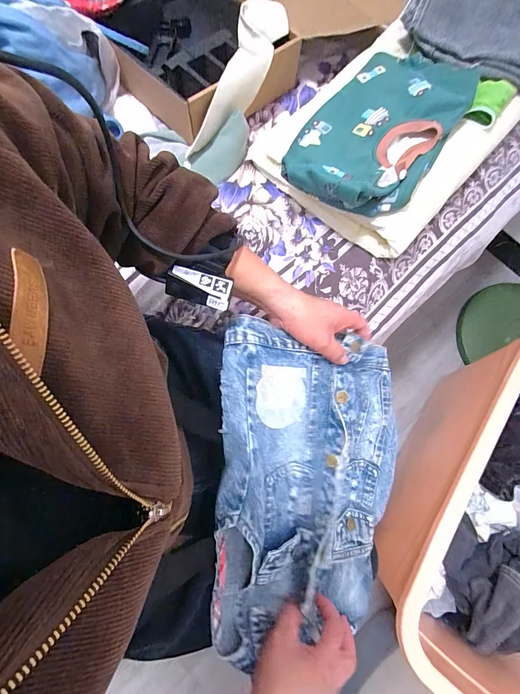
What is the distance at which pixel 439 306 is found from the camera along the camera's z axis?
105.7 cm

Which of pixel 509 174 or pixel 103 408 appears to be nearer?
pixel 103 408

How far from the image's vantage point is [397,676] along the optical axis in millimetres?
680

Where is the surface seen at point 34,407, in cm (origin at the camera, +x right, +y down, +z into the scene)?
(-9.8, 2.6, 14.4)

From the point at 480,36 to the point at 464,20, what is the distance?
0.039m

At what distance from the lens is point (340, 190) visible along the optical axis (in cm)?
45.8

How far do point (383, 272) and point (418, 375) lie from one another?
0.640 meters

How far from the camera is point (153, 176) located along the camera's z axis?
30.6 cm

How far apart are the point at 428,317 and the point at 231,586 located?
3.122 ft

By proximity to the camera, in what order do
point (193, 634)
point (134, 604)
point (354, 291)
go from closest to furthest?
1. point (134, 604)
2. point (193, 634)
3. point (354, 291)

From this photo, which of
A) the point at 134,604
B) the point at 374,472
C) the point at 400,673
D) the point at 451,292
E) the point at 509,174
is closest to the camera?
the point at 134,604

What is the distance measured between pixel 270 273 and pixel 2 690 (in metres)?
0.338

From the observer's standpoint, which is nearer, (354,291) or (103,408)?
(103,408)

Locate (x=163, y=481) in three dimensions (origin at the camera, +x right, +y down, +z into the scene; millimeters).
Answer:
(-62, 87, 214)

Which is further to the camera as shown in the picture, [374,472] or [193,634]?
[374,472]

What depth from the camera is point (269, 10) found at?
60.8cm

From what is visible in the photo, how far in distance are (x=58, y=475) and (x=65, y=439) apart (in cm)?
2.3

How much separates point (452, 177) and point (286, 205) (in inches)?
10.57

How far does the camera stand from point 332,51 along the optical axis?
0.683m

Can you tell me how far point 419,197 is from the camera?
0.498 meters

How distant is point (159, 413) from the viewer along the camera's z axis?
0.219m

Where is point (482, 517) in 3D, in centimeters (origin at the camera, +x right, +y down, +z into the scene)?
(55.0, 42.0, 81.6)

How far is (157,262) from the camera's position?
1.086 ft
